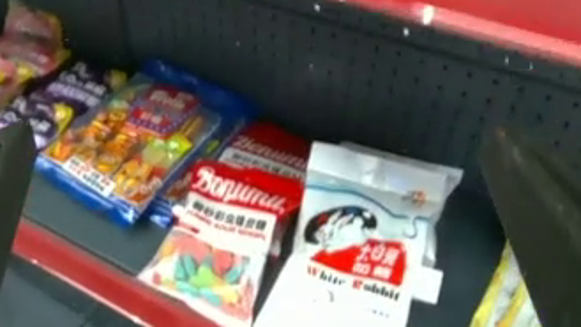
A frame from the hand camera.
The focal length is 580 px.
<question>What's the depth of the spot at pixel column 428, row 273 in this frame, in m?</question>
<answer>~0.591 m.</answer>
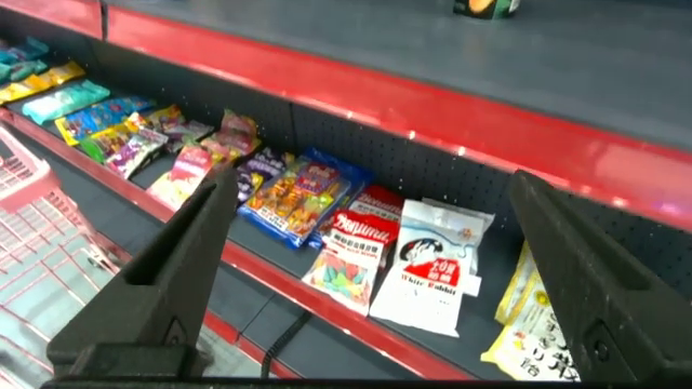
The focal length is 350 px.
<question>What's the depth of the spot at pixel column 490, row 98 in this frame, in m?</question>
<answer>~0.244 m.</answer>
